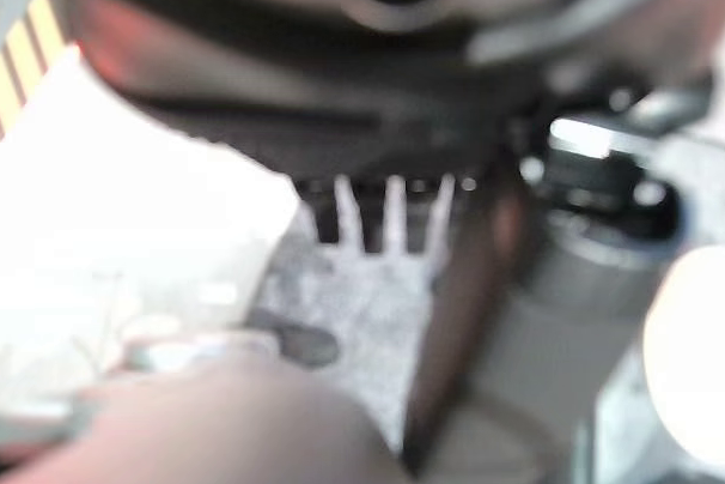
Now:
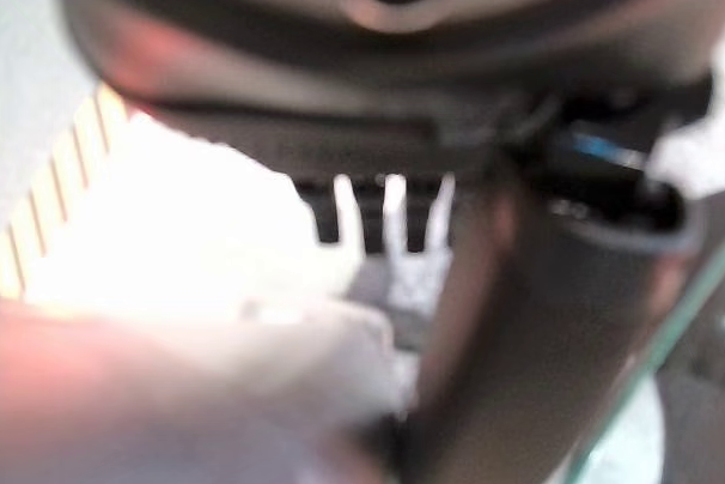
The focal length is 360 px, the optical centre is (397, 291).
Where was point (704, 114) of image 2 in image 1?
on the gripper
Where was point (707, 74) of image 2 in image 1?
on the gripper
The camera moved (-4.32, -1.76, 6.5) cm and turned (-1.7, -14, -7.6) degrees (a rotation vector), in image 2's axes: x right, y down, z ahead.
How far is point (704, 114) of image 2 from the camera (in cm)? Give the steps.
Same point in image 1: it moves with the camera, so can't triangulate
Depth: about 5.0 cm
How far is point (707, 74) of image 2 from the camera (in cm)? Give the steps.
Same point in image 1: it moves with the camera, so can't triangulate
Depth: about 4.7 cm
